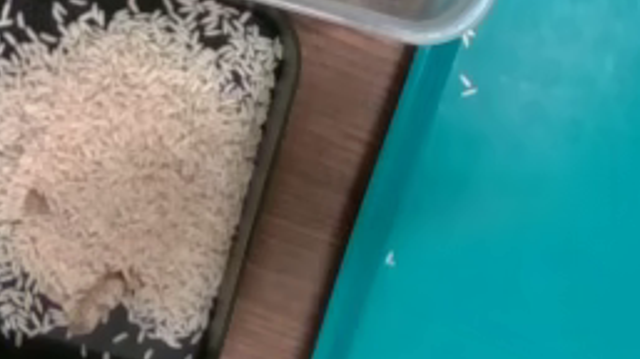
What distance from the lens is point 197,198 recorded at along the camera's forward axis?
0.325 meters

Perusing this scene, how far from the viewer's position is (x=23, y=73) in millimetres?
317

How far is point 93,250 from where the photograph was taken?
0.331 m

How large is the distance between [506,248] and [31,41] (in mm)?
202

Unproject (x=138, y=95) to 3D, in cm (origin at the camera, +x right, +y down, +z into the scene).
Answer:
(-6.9, -3.2, 31.7)

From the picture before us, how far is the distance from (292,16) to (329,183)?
67 mm

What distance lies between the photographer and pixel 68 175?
12.78 inches

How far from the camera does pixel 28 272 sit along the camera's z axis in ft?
1.096

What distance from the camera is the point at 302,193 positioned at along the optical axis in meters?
0.326

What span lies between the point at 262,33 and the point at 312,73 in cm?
2.5

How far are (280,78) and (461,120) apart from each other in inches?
2.89

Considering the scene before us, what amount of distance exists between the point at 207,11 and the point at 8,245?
12.1cm

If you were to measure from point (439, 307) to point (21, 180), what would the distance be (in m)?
0.172

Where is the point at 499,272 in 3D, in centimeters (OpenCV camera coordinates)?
(7.4, 3.8, 33.0)

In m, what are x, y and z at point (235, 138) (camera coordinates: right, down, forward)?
(-0.032, -0.016, 0.319)

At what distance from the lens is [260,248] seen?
1.087ft

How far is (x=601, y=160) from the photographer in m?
0.319

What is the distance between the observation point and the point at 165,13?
1.022 ft
